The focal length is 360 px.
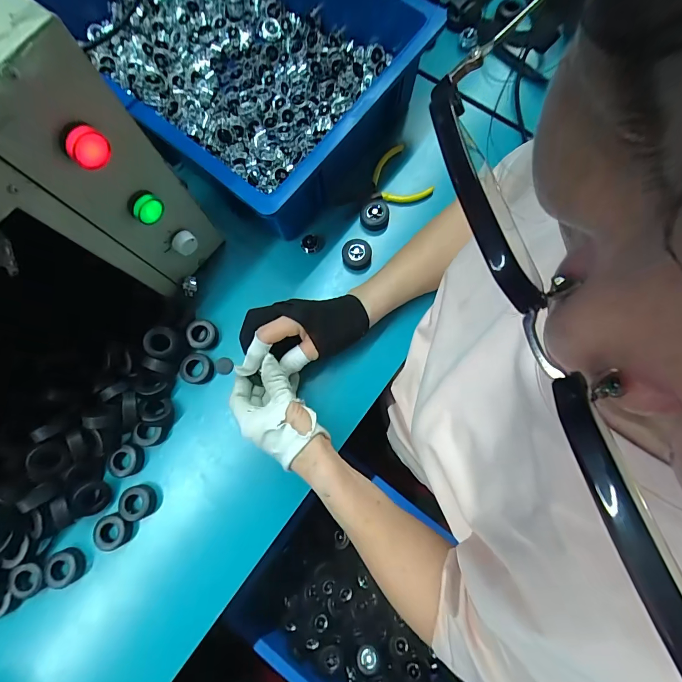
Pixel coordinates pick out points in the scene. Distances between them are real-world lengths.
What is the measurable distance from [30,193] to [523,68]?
59.9cm

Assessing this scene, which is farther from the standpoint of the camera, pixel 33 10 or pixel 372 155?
pixel 372 155

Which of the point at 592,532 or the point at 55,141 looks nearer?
the point at 592,532

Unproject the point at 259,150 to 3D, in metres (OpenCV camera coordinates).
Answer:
(-0.104, -0.244, 0.458)

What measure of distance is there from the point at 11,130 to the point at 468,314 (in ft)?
1.168

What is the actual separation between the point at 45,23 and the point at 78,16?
470 millimetres

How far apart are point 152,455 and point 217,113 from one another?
1.502 ft

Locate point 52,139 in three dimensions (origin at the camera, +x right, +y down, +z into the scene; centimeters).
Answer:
(-20.1, -14.1, 25.0)

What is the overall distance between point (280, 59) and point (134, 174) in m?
0.335

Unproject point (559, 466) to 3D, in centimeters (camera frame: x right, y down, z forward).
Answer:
(11.7, 6.7, 19.1)

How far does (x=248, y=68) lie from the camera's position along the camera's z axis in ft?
1.721

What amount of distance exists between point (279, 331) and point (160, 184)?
0.600 feet

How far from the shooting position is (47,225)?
0.932ft

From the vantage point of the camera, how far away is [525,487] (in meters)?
0.219

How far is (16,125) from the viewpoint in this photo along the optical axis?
228mm

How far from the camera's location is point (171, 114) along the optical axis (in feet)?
1.497

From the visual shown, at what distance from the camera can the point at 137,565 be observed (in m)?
0.597

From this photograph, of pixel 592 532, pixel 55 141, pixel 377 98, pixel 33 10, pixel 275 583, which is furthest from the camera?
pixel 275 583

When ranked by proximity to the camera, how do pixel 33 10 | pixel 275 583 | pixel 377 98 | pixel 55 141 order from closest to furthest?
1. pixel 33 10
2. pixel 55 141
3. pixel 377 98
4. pixel 275 583

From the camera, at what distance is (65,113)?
244 mm

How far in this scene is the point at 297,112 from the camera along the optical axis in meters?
0.499

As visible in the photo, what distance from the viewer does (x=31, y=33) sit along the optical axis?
0.207m
